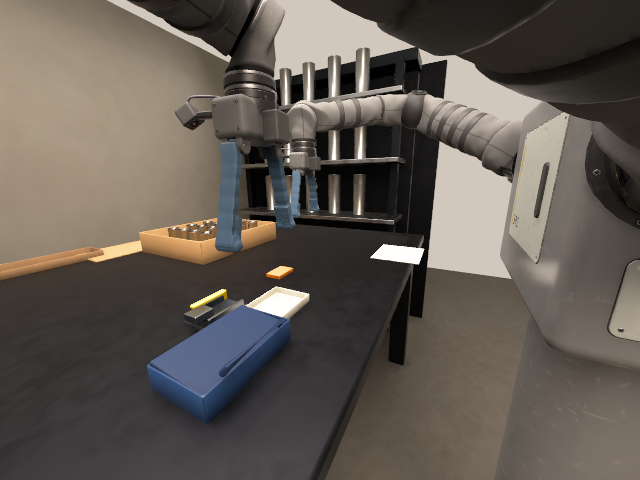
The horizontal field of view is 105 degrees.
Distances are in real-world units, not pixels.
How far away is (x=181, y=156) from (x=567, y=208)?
7.566 feet

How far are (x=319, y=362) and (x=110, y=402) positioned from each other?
34.7 cm

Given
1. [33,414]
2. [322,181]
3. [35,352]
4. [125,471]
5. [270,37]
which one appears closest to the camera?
[270,37]

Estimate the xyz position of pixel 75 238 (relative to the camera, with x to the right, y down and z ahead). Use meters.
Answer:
(-1.455, -0.009, 1.461)

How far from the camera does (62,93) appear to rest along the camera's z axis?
1.35 m

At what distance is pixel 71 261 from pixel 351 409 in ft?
4.29

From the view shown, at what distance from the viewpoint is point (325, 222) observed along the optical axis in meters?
2.11

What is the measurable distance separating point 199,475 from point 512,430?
0.47m

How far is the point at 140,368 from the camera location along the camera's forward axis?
46.6cm

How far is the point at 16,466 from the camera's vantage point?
309 millimetres

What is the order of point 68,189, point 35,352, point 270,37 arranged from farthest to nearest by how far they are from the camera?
point 68,189, point 35,352, point 270,37

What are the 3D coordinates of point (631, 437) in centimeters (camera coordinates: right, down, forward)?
(35.9, 22.8, 28.3)

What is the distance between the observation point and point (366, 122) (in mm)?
701

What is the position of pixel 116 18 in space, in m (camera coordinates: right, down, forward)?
(-1.267, -1.379, 1.528)

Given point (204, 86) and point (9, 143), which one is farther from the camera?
point (204, 86)

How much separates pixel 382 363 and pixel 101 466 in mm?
1575

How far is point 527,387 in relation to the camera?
364 mm

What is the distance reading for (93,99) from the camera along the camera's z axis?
147.0cm

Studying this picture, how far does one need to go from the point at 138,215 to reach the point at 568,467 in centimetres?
220.9

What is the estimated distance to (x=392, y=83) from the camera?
1.64m

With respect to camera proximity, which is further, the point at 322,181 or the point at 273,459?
the point at 322,181

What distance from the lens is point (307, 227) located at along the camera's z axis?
1.76m

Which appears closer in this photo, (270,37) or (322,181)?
(270,37)
